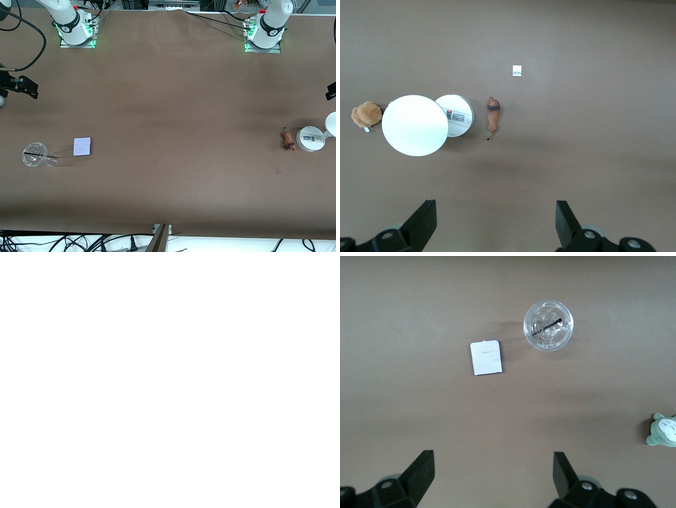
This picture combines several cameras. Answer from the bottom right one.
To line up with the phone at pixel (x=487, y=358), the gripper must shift left.
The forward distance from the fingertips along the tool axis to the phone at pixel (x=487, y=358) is 384 mm.
